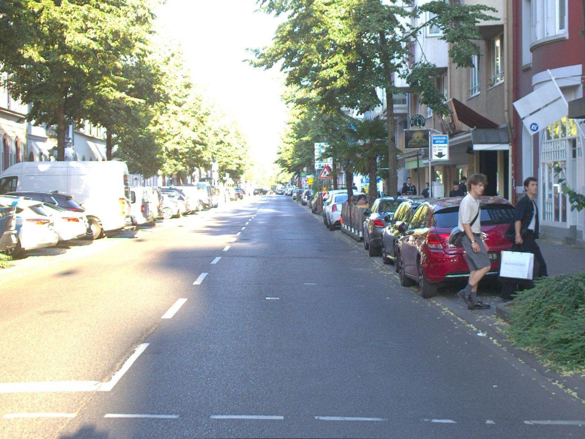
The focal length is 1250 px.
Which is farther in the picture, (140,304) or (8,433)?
(140,304)

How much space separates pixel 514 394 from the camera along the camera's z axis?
392 inches

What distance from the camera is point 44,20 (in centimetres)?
2576

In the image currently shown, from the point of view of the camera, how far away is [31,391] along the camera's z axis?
9774 mm

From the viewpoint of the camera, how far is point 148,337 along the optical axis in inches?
525

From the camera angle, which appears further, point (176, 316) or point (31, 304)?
point (31, 304)

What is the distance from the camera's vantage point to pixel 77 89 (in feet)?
146

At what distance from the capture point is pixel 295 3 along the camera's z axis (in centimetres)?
3565

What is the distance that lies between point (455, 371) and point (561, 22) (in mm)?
21498

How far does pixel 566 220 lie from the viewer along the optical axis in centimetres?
3293

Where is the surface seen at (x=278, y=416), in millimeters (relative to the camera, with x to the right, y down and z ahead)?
(-96, 1365, 8732)

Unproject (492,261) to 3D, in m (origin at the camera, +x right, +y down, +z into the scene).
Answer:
(2.61, 0.54, 16.38)

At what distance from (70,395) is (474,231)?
8.15 metres

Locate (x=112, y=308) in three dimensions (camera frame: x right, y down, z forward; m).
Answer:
(-2.43, 1.20, 16.92)

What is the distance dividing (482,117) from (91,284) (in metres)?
23.6

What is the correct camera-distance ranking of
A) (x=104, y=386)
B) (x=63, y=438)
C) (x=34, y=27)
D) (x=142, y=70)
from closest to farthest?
(x=63, y=438), (x=104, y=386), (x=34, y=27), (x=142, y=70)

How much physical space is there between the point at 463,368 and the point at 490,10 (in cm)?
2642

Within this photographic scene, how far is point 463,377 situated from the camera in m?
10.9

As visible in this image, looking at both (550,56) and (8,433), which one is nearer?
(8,433)

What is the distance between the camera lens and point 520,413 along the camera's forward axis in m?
9.05

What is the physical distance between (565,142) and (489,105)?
477 inches

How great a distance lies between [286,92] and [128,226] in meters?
31.9

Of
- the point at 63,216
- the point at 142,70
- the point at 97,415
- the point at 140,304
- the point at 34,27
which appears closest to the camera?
the point at 97,415
